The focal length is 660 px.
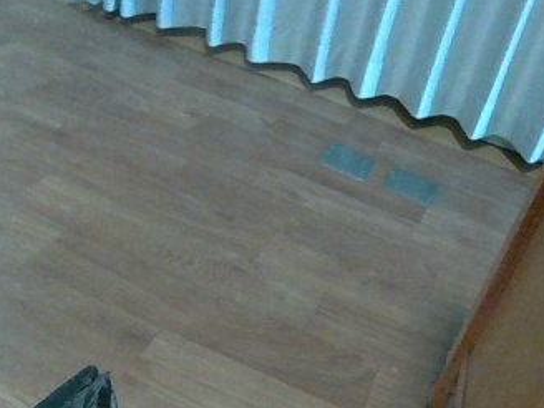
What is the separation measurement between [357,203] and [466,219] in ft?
0.92

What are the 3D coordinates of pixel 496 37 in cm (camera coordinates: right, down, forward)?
(63.6, -47.0, 187.2)

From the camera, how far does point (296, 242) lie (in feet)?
4.27

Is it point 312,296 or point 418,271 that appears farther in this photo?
point 418,271

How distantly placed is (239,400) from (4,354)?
0.32 m

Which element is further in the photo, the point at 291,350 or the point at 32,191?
the point at 32,191

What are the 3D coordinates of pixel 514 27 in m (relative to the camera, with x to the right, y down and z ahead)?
(0.676, -0.490, 1.840)

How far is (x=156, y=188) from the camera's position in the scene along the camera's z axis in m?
1.38

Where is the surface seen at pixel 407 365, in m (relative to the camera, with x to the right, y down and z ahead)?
(0.219, 0.262, 1.043)

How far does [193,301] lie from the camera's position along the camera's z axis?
1078 mm

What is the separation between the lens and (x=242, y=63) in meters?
2.19

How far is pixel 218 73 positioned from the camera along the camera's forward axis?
2054 millimetres

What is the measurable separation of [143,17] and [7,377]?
165.2 cm

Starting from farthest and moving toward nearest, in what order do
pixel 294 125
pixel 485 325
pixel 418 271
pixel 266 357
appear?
pixel 294 125 > pixel 418 271 > pixel 266 357 > pixel 485 325

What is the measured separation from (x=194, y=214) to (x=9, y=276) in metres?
0.39

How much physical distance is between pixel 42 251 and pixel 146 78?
895mm

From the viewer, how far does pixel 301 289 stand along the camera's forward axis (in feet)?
3.84

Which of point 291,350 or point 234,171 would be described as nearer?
point 291,350

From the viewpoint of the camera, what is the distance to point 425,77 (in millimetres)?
1986

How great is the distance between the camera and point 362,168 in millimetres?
1688

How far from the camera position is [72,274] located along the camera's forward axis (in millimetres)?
1069

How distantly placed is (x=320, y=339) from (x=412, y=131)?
3.572 ft

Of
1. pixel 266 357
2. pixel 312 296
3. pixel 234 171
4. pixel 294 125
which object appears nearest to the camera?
pixel 266 357
